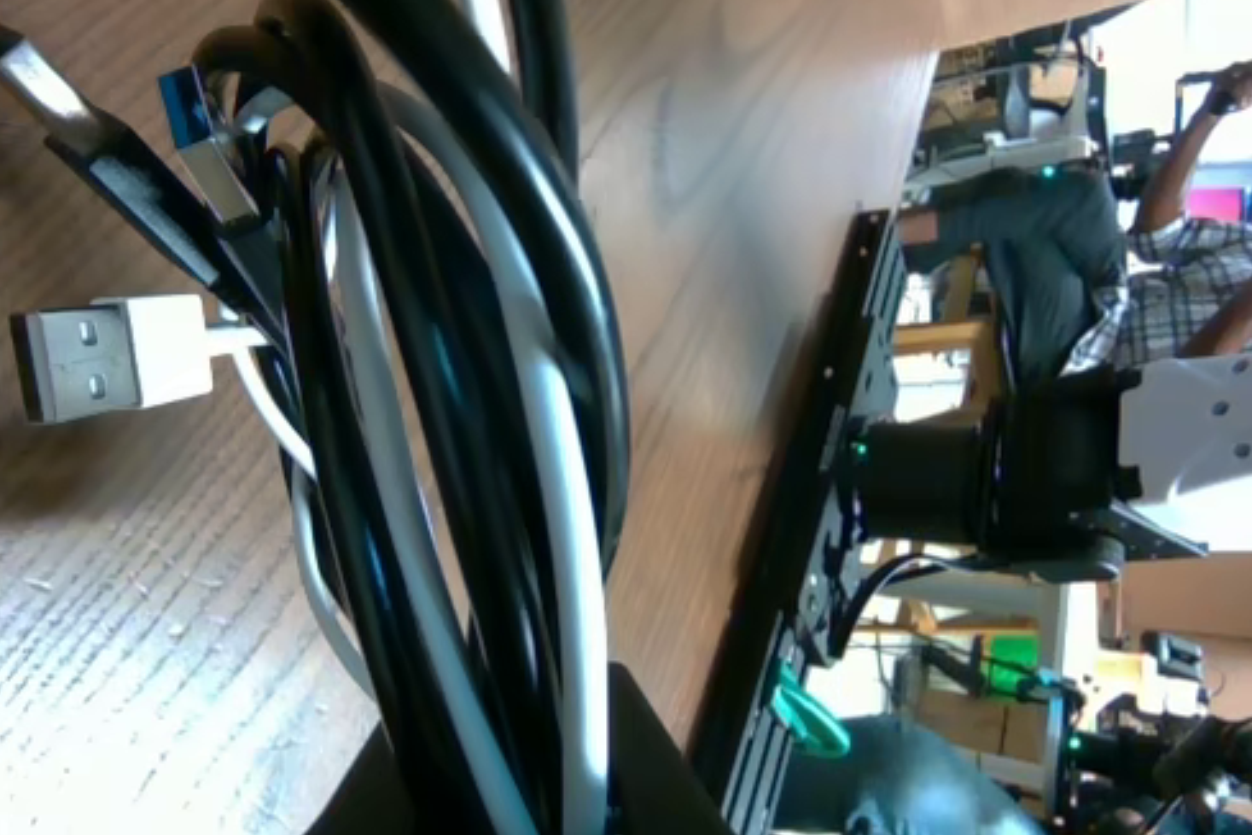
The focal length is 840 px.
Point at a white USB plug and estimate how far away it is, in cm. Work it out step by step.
Position in the image: (111, 359)
Edge pixels: (107, 298), (126, 411)
Size in the image = √((126 − 107)² + (411 − 298)²) = 115 px
Actual size ≈ 1.7 cm
Depth = focal length × actual size / size in the image = 840 × 1.7 / 115 = 12.4 cm
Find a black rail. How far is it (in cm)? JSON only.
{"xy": [825, 467], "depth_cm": 42.8}
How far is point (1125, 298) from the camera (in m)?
1.770
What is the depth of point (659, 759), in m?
0.069
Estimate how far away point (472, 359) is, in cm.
6.8
